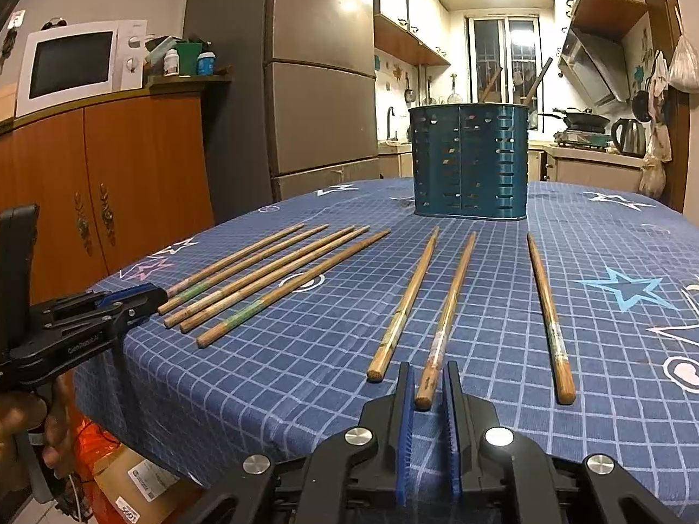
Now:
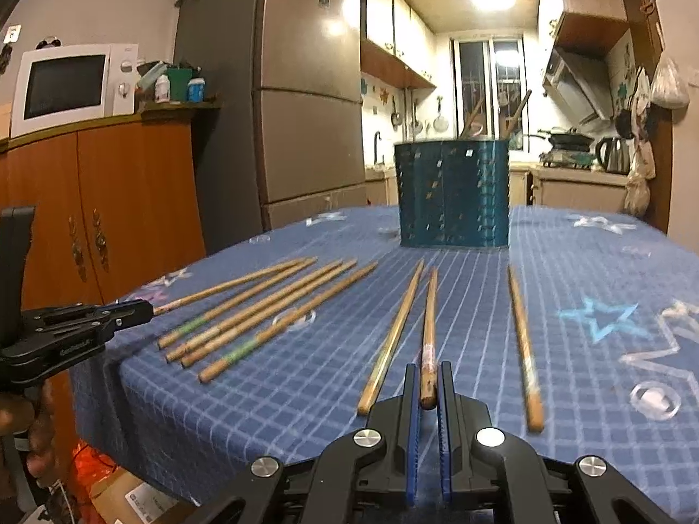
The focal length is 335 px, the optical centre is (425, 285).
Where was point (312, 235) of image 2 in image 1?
[323, 204]
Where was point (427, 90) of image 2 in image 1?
[441, 67]
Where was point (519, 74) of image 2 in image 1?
[535, 54]
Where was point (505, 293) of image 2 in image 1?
[525, 260]
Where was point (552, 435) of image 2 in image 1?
[583, 407]
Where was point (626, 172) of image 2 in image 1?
[642, 154]
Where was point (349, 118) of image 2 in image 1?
[362, 92]
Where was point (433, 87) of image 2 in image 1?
[447, 64]
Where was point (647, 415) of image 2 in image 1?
[682, 387]
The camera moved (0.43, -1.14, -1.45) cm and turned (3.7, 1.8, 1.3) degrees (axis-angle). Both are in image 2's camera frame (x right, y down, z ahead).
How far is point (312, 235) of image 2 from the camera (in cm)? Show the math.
In image 1: (323, 204)
Lens distortion: small
With the camera's turn undone = (323, 204) rotated by (-3.7, -1.8, -1.3) degrees = (311, 228)
Parallax in y = 228 − 235 = -7 px, too small to triangulate
Depth ≈ 56.2 cm
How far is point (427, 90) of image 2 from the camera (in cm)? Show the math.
In image 1: (441, 67)
Lens distortion: too large to triangulate
Depth ≈ 310.9 cm
